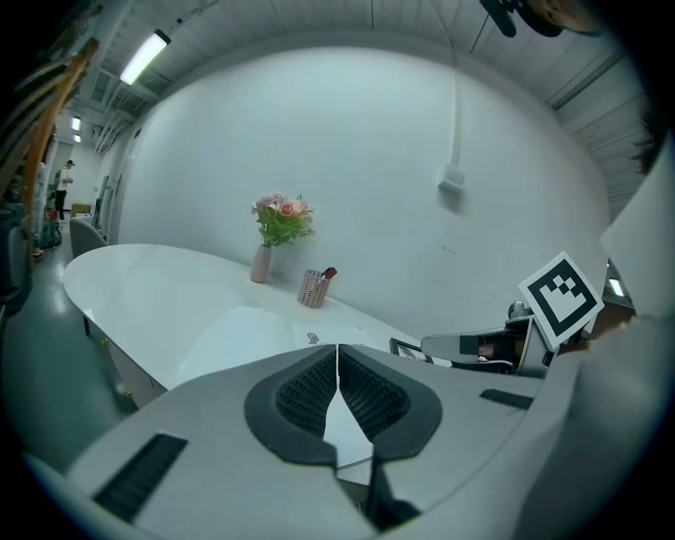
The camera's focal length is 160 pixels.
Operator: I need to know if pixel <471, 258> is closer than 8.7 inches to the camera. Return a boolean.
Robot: False
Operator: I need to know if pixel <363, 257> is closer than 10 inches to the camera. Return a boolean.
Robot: False
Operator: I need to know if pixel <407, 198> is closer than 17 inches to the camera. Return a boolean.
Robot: False
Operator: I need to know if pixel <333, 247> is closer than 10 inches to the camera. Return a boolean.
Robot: False
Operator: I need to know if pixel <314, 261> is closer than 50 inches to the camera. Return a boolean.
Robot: True
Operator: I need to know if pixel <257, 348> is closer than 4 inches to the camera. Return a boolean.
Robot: False
